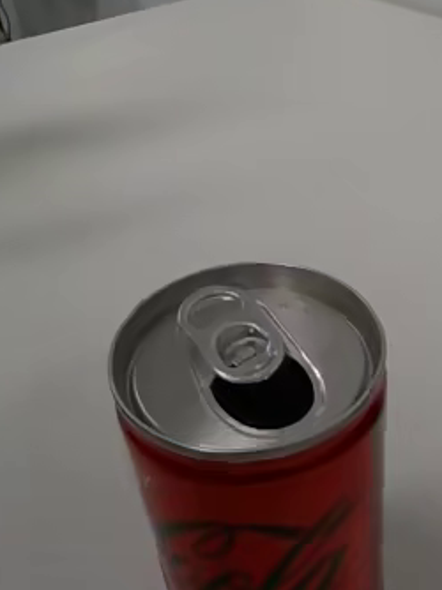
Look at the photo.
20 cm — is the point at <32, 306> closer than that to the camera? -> no
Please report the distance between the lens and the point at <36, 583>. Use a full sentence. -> The z-distance from the camera to the point at <36, 583> is 21.7 cm.
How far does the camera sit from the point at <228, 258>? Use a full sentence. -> The range from the camera to the point at <228, 258> is 34.0 cm.
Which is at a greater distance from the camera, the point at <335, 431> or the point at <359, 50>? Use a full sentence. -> In terms of distance to the camera, between the point at <335, 431> and the point at <359, 50> the larger belongs to the point at <359, 50>.
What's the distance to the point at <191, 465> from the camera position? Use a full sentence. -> From the viewpoint of this photo, the point at <191, 465> is 11.9 cm away.
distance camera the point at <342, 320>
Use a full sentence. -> From the viewpoint of this photo, the point at <342, 320> is 13.6 cm away.
